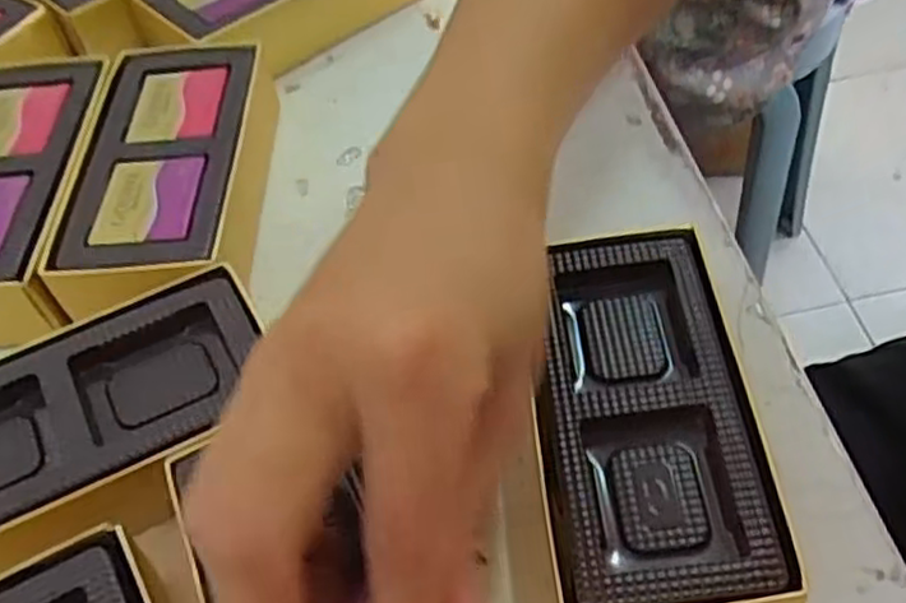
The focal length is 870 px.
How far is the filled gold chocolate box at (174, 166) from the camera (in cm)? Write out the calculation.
Edges: (144, 49), (144, 294)
Actual size ≈ 8.7 cm
Apparent size = 294 − 49 = 245 px
Depth = focal length × actual size / apparent size = 870 × 8.7 / 245 = 30.9 cm
